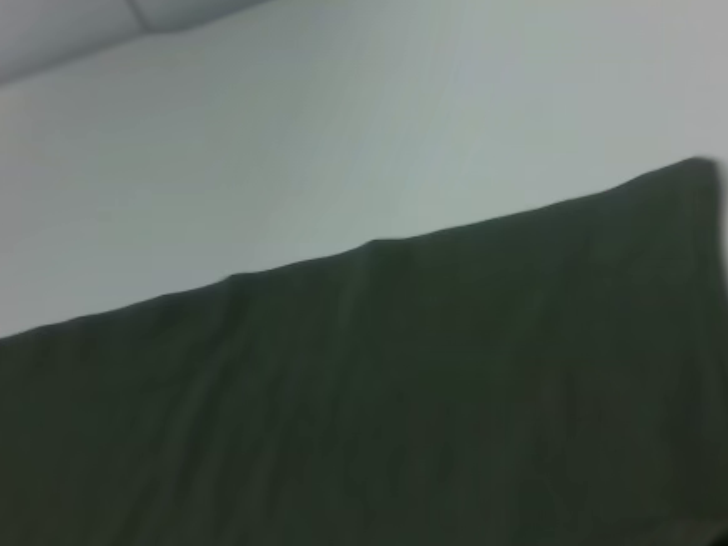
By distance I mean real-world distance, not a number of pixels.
What's the spatial distance between pixel [345, 142] and pixel [502, 465]?
11.5 in.

Estimate the camera's range to pixel [187, 208].
25.5 in.

Which has the larger depth value, pixel [710, 342] or pixel [55, 262]?
Pixel [55, 262].

Is pixel [12, 217] less than 20 in out from the lens? Write 1 for yes and 0 for no.
0

How much distance lies between pixel [710, 342] and pixel [12, 217], point to point?
21.3 in.

